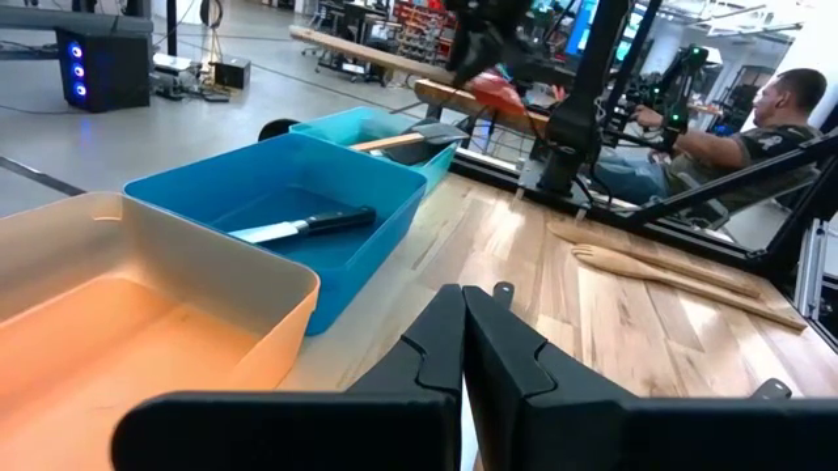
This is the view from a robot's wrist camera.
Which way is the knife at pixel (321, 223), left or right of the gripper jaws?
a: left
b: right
a
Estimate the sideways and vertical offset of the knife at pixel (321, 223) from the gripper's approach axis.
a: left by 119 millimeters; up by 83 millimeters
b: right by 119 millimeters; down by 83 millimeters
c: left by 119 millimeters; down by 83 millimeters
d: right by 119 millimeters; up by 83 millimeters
c
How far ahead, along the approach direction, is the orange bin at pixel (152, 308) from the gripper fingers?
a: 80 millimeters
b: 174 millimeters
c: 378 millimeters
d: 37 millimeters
b
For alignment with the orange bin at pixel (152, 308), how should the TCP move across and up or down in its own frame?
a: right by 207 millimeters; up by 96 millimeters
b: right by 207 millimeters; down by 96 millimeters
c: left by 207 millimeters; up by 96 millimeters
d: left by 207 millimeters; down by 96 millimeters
d
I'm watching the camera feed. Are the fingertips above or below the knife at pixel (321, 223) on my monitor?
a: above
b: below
b
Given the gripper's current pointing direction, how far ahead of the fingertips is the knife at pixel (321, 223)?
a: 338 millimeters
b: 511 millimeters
a
